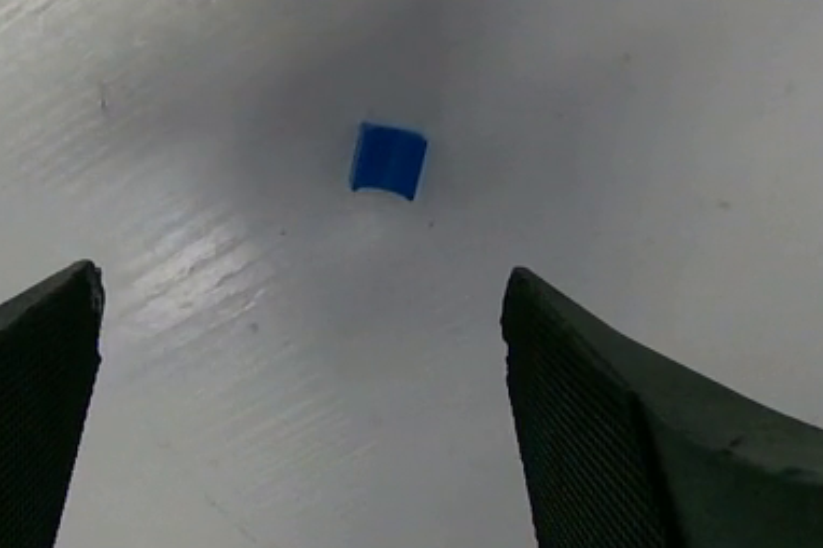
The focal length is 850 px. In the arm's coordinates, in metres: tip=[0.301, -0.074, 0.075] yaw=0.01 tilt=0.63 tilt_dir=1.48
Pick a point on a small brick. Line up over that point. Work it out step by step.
Small brick: at (388, 162)
Going straight down, the gripper lands at: (294, 185)
Offset right in the picture: about 0.023 m
Offset up in the picture: about 0.007 m
Picture right, in the arm's axes = (cos(yaw), sin(yaw)) = (cos(0.01), sin(0.01)) = (1.000, 0.010)
Picture up, in the arm's axes = (-sin(yaw), cos(yaw)) = (-0.010, 1.000)
Move = offset right * picture right + offset up * picture up = 0.023 * (1.000, 0.010) + 0.007 * (-0.010, 1.000) = (0.023, 0.007) m
Goal = tip + move = (0.301, -0.074) + (0.023, 0.007) = (0.324, -0.067) m
Distance to move = sqrt(0.023^2 + 0.007^2) = 0.024 m
Already lined up (within 0.02 m)? 0.024 >= 0.02, so no
